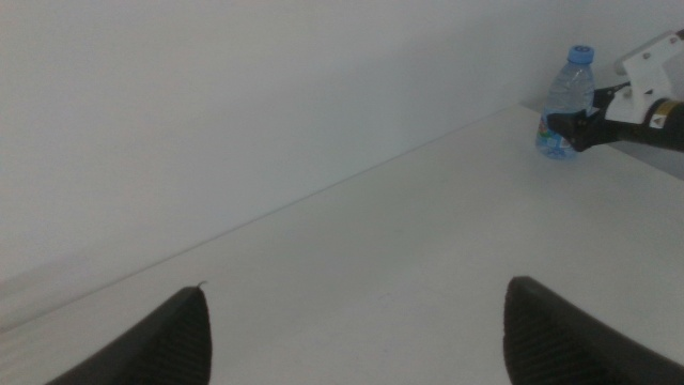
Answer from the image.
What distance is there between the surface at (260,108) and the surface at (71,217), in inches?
9.5 in or so.
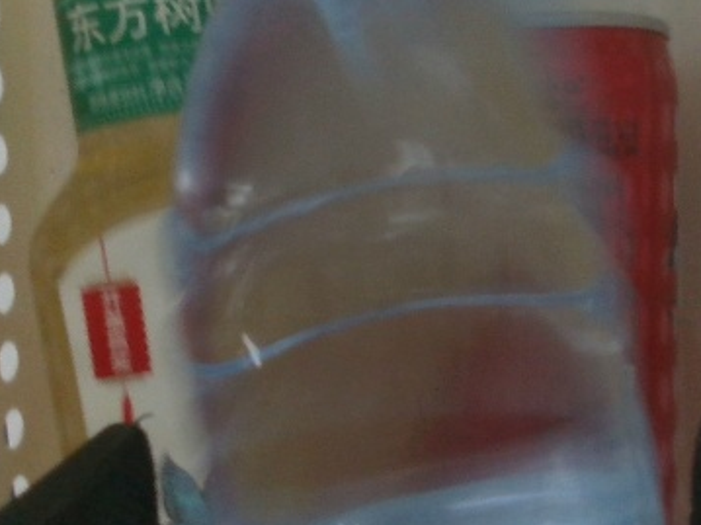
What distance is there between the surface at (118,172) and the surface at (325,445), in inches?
2.8 in or so.
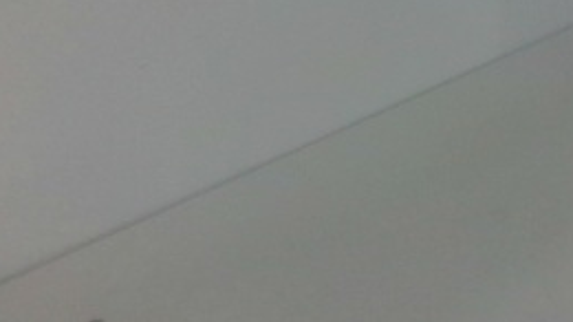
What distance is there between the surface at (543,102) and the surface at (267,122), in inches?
8.3 in or so.
